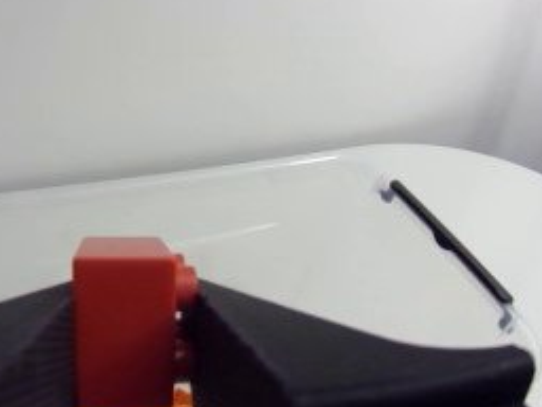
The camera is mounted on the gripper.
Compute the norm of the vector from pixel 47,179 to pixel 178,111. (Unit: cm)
roughly 16.9 cm
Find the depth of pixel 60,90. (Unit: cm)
roughly 44.0 cm
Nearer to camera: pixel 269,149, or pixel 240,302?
pixel 240,302
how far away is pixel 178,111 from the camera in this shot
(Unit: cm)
roughly 53.3 cm
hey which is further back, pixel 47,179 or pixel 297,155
pixel 297,155
